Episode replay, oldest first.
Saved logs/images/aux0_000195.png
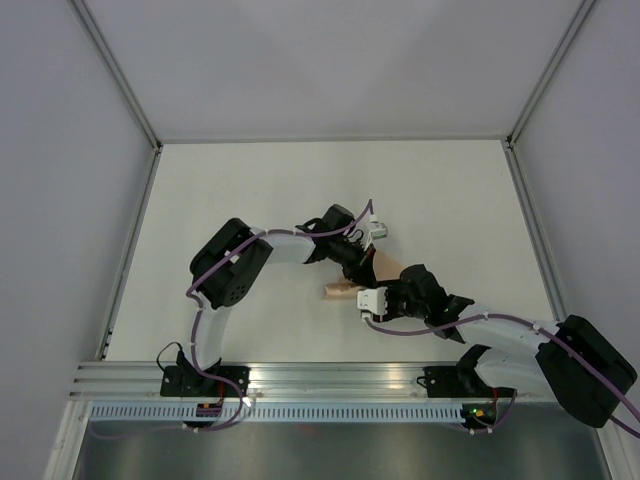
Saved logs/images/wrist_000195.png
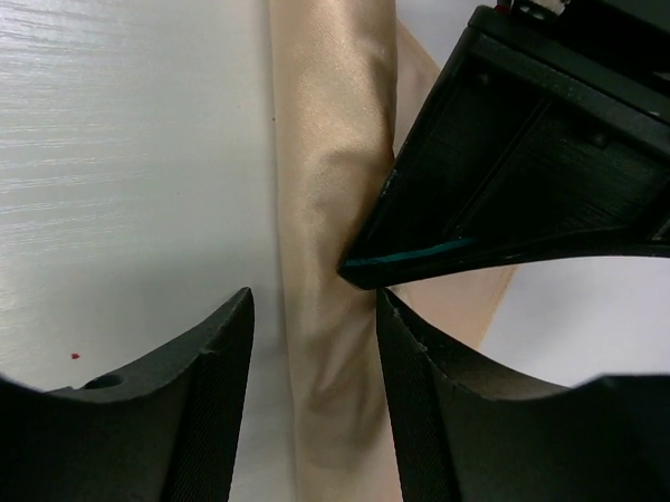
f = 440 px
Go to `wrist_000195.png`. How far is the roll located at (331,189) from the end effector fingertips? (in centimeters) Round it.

4

